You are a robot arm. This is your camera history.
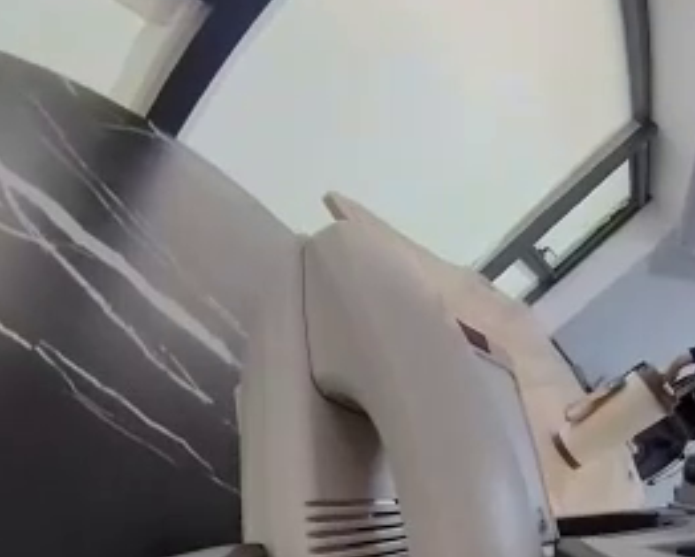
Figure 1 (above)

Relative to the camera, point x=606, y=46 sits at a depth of 118 centimeters.
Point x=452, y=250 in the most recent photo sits 175 centimeters from the camera.
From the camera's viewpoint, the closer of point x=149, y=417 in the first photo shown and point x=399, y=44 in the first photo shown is point x=149, y=417 in the first photo shown.
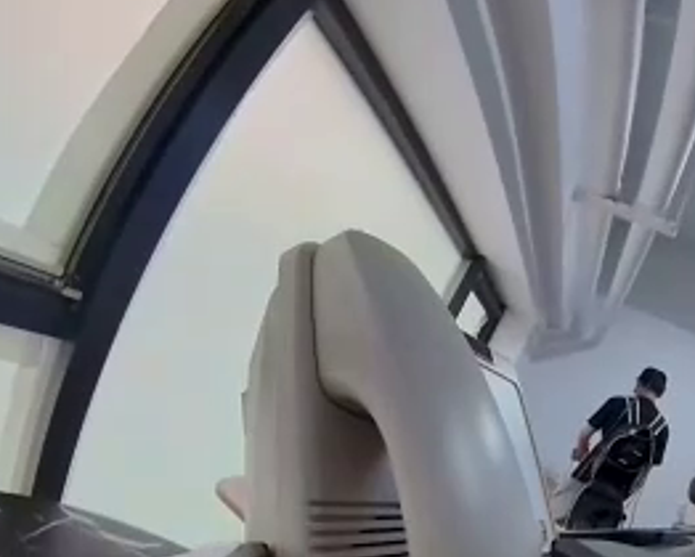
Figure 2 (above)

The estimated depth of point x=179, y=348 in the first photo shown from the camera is 25 centimeters.
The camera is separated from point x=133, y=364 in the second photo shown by 90 centimeters.
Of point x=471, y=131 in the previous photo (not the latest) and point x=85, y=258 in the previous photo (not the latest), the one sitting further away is point x=471, y=131 in the previous photo (not the latest).
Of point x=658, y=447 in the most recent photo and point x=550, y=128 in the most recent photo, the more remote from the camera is point x=658, y=447 in the most recent photo.
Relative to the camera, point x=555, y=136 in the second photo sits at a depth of 127 centimeters.
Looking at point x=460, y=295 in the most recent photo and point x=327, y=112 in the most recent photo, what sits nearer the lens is point x=327, y=112 in the most recent photo.
